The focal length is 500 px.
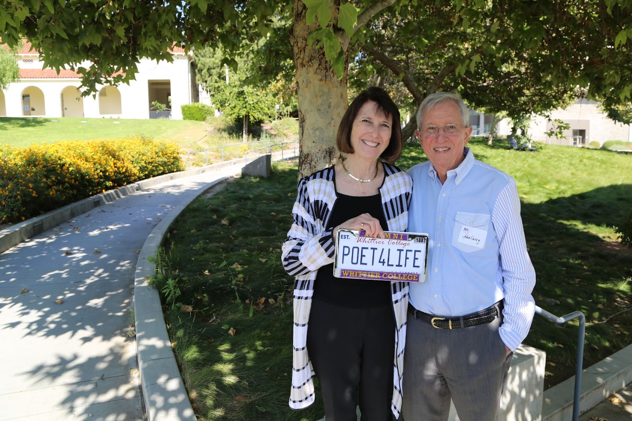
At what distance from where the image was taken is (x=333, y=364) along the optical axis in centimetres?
253

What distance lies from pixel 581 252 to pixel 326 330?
8.85 meters

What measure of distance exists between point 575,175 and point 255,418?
64.9ft

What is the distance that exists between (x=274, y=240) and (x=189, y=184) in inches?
340

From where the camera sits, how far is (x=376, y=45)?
10182 millimetres

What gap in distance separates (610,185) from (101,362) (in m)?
18.6

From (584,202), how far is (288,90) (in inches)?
428

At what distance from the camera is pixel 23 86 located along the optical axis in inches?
1649

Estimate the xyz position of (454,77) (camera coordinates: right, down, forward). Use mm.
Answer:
(2749, -2644, 9814)

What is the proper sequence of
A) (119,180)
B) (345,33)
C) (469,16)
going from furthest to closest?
(119,180) → (469,16) → (345,33)

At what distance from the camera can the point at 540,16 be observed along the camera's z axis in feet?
22.8

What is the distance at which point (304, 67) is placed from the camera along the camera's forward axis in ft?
15.2

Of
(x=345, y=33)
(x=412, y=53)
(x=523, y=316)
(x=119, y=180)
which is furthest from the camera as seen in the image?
(x=119, y=180)

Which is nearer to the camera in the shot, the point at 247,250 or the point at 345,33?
the point at 345,33

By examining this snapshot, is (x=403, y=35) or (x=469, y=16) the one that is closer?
(x=469, y=16)

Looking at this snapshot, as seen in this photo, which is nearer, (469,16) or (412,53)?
(469,16)

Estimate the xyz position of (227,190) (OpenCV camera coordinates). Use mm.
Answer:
(-2484, -567, 13964)

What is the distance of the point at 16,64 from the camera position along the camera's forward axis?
35189 mm

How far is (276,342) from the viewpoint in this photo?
468 centimetres

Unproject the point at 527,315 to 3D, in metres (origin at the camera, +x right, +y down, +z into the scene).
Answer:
(1.00, 0.50, 2.34)

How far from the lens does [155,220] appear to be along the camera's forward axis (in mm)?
10766

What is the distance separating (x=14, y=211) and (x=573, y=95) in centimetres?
1167

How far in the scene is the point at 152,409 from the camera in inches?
137
